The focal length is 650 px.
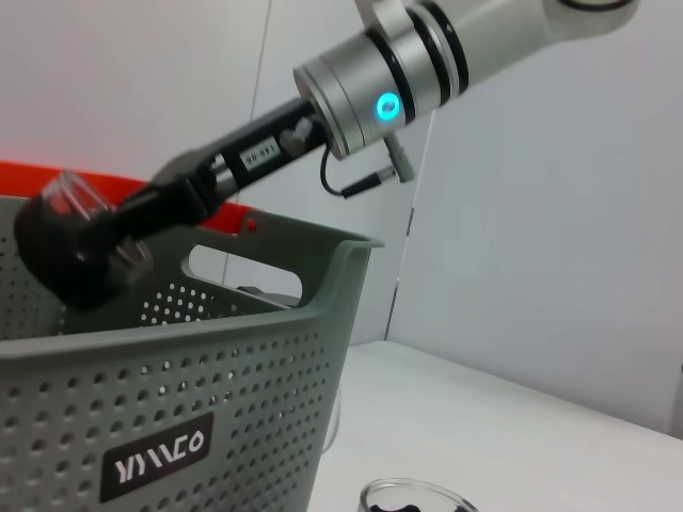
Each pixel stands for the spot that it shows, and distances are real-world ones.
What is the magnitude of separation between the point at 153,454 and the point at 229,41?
1.415 feet

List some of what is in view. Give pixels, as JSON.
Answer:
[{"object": "clear teacup", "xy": [79, 240]}]

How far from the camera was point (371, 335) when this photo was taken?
963mm

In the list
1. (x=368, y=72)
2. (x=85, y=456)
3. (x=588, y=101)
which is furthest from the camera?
(x=588, y=101)

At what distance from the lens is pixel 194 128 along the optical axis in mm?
581

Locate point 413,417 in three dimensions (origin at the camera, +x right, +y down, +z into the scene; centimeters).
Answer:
(8.2, 16.4, 67.9)

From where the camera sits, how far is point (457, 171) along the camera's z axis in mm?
941

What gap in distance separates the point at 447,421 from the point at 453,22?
45.0 centimetres

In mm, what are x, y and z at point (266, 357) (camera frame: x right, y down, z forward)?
(-33, 47, 315)

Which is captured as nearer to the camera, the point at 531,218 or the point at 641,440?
the point at 641,440

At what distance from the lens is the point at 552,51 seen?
0.87 meters

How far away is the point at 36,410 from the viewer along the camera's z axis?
8.43 inches

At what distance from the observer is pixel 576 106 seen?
0.86 m

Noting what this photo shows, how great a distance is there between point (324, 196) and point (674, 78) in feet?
1.48

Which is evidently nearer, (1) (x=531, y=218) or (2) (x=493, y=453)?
(2) (x=493, y=453)

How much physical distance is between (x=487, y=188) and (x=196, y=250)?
0.46m

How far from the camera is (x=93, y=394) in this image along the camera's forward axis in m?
0.23

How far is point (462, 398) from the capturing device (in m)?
0.77
